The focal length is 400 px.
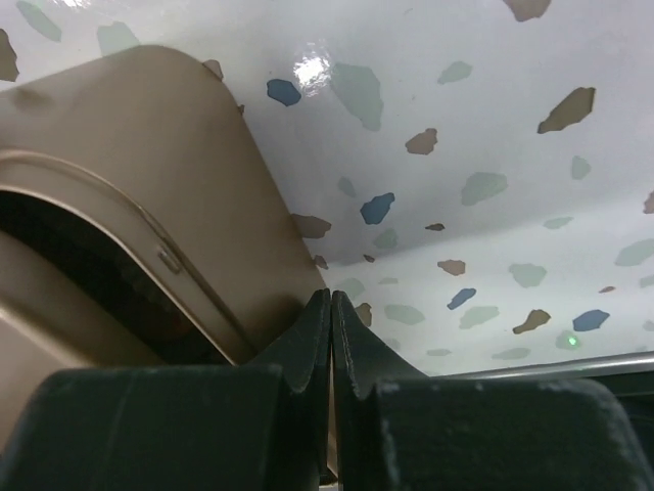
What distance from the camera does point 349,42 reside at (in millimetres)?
101

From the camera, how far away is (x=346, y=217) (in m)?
0.143

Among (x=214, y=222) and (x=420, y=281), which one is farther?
(x=420, y=281)

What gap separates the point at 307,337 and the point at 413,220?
2.49 inches

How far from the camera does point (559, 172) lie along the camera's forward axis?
0.118 meters

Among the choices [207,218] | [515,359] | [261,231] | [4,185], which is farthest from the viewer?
[515,359]

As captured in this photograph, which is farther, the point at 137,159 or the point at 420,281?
the point at 420,281

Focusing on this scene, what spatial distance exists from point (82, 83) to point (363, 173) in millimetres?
80

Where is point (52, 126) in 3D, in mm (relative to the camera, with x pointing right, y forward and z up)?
(-59, 84, 26)

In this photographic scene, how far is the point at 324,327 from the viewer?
106mm

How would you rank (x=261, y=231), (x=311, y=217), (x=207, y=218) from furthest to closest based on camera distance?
1. (x=311, y=217)
2. (x=261, y=231)
3. (x=207, y=218)

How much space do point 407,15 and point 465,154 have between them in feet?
0.139

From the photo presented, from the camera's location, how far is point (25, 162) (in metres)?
0.076

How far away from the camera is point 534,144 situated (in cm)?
11.3

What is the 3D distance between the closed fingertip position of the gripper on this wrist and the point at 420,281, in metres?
0.039

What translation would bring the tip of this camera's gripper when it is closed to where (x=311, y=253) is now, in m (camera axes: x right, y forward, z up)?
(-0.008, 0.011, 0.017)

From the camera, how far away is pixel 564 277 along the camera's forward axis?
149 millimetres

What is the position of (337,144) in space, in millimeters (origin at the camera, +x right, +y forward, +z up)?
(1, 123, 33)

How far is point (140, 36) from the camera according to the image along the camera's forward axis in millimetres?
107

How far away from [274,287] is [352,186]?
42 mm

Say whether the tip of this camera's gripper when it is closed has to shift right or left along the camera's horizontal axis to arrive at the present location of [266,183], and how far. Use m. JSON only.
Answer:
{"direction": "left", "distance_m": 0.021}

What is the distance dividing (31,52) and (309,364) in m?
0.121

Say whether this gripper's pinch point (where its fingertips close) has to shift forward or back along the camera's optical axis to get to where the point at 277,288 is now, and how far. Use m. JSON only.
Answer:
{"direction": "back", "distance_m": 0.020}

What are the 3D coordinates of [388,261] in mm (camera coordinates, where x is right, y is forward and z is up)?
(21, 157, -4)

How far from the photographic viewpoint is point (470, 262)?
0.150 metres

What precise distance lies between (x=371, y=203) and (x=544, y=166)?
0.054 metres
